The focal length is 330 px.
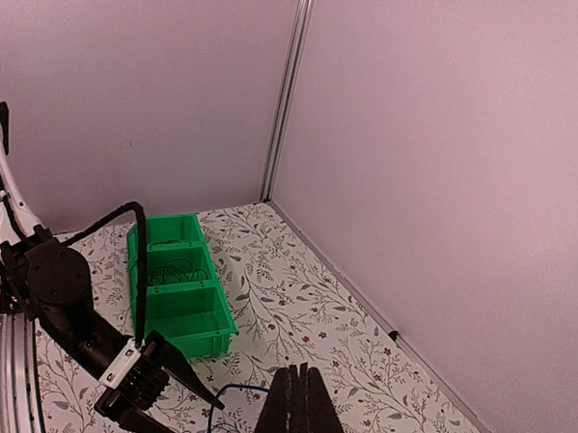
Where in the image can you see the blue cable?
(236, 386)

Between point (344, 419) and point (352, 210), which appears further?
point (352, 210)

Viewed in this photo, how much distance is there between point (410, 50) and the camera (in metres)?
0.569

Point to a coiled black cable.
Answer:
(172, 270)

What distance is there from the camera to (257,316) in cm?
66.7

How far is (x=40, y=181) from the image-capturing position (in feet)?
2.238

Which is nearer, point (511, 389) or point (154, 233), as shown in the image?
point (511, 389)

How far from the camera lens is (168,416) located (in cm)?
44.2

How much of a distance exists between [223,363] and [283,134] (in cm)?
68.1

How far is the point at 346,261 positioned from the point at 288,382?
760 mm

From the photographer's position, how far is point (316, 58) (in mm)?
804

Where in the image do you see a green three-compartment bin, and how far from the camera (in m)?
[177, 291], 0.577 m

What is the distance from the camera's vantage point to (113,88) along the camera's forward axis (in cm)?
67.6

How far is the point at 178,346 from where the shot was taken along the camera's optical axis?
50.3cm

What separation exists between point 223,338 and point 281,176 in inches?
23.57

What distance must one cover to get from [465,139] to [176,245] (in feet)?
2.006

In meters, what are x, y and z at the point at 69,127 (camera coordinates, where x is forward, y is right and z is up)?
(0.664, -0.538, 0.215)

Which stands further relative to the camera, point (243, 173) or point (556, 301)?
point (243, 173)

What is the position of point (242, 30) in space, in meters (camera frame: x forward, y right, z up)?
(0.763, -0.123, 0.487)

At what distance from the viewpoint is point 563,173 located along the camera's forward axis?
14.68 inches
